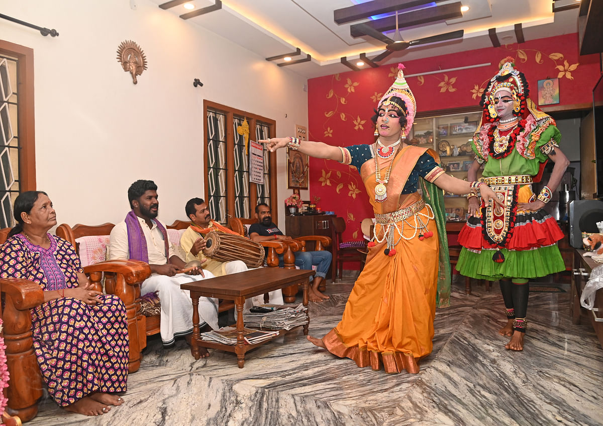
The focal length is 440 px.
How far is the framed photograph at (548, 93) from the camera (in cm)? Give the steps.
Edge pixels: (549, 78), (549, 105)
True span ≈ 32.8 cm
Span in the image = 105 − 78 = 27 px
Distance from the camera = focal length × true span / span in the image = 440 × 32.8 / 27 = 534.5 cm
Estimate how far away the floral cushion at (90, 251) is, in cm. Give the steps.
Edge pixels: (75, 240), (109, 240)
True span ≈ 25.4 cm
Span in the image = 109 − 75 = 34 px
Distance from the camera = focal length × true span / span in the image = 440 × 25.4 / 34 = 328.7 cm
